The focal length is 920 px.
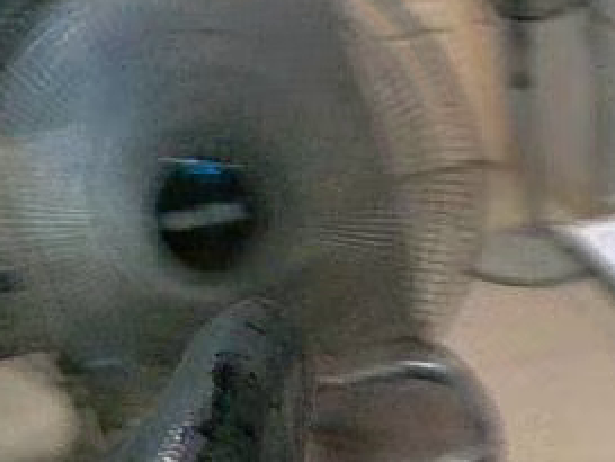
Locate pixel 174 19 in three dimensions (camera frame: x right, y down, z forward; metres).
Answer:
(-0.113, -0.182, 0.819)

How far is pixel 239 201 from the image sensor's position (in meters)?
0.801

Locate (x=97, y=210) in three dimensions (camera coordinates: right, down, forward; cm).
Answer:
(-17.9, -1.6, 81.7)

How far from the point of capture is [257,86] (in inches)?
32.18

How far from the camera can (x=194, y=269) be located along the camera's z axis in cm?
81.0

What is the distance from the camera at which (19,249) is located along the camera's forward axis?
2.765ft

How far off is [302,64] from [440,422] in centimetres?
39.1

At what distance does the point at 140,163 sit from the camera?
81.2cm

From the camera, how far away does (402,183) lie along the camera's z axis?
2.771 feet

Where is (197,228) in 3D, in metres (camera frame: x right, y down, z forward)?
(-0.092, -0.001, 0.799)

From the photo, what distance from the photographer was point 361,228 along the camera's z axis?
846 mm

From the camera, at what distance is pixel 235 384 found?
7.5 cm

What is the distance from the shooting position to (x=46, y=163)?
0.826 meters
